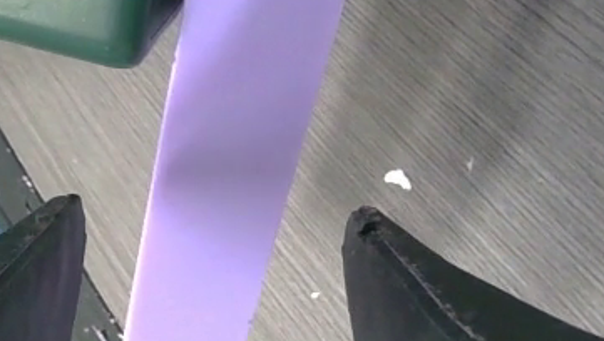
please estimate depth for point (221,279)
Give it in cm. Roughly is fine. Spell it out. Seventeen centimetres
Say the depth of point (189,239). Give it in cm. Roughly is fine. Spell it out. Sixteen centimetres
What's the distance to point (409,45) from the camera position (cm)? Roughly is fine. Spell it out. Twenty-three centimetres
